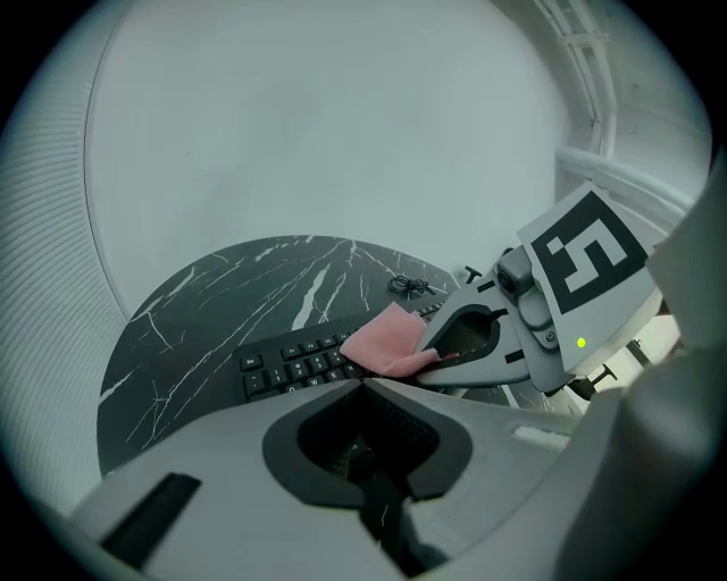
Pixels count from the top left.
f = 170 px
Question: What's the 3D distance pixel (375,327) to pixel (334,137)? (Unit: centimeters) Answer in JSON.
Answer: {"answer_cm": 72.2}

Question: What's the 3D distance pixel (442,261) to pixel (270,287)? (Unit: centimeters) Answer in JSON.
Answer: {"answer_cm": 106.5}

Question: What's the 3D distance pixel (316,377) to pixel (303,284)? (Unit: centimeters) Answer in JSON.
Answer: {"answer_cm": 18.4}

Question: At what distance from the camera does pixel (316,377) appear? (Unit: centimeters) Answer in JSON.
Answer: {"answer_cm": 13.8}

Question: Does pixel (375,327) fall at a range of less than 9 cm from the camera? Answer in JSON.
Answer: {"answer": false}

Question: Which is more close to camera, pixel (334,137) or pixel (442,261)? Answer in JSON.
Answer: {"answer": "pixel (334,137)"}

